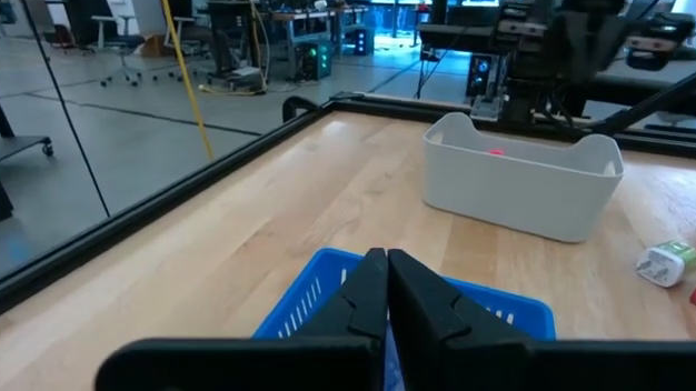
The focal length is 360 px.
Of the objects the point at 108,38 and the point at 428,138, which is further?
the point at 108,38

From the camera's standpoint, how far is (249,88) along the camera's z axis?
12.771 ft

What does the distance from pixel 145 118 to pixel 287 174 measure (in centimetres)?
329.7

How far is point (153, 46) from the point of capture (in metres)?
4.375

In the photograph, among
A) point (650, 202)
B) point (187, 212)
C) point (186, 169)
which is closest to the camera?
point (187, 212)

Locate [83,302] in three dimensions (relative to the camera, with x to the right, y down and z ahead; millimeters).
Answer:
(-220, 89, 298)

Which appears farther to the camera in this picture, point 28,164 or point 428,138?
point 28,164

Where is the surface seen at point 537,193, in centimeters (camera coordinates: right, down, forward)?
(19.3, -0.2, 36.3)

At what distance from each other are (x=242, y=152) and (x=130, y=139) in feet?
8.903

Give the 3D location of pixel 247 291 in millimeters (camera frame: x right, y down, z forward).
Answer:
(-87, 84, 313)

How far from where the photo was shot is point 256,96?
382.3 cm

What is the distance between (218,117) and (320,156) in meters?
2.945

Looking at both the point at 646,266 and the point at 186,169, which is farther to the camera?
the point at 186,169

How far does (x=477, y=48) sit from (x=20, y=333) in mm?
1095

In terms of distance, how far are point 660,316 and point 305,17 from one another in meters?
4.005

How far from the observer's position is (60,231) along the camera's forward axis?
175.5cm

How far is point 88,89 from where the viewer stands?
3967 millimetres

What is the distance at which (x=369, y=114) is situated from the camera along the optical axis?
2.547ft

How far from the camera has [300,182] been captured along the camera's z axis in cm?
49.2

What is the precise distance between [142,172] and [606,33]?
96.66 inches

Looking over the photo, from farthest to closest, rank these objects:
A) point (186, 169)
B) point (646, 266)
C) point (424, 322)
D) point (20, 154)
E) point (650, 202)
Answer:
point (20, 154)
point (186, 169)
point (650, 202)
point (646, 266)
point (424, 322)

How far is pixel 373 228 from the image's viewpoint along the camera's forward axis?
39.9 centimetres

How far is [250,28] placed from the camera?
3.758 meters
